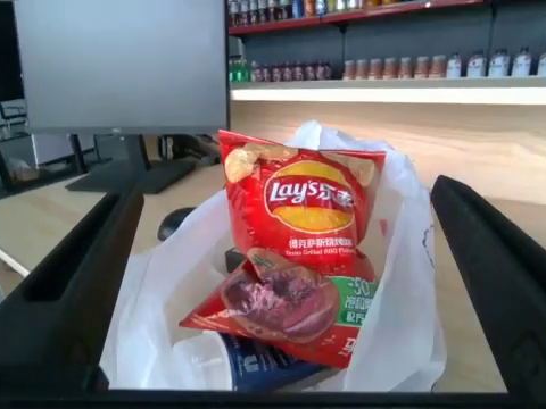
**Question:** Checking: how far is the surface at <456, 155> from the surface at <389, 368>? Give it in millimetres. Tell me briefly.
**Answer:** Somewhere around 444mm.

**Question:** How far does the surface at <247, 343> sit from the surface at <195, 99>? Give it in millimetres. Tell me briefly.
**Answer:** Roughly 505mm in a straight line.

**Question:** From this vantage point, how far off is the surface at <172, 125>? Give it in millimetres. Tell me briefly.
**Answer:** Looks like 683mm.

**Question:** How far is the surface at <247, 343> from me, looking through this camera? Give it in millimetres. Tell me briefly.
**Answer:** Looks like 257mm.

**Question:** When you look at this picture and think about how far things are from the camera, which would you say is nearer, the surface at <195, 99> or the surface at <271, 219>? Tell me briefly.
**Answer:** The surface at <271, 219>.

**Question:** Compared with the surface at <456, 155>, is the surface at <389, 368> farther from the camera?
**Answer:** no

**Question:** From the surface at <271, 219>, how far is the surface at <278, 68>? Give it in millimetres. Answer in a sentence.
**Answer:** That's roughly 1868mm.

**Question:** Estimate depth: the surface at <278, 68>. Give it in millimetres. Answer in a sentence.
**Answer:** It's 1986mm away.

